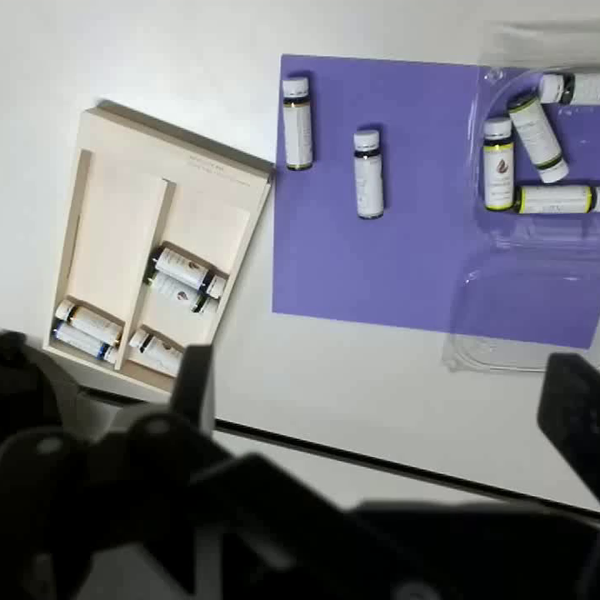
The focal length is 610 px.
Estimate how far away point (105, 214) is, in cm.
62.7
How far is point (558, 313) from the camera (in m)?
0.606
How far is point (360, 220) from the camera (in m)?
0.589
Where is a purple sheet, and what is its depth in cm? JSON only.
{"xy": [383, 272], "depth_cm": 61.2}
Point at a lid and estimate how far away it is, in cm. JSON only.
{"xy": [509, 273], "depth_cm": 59.3}
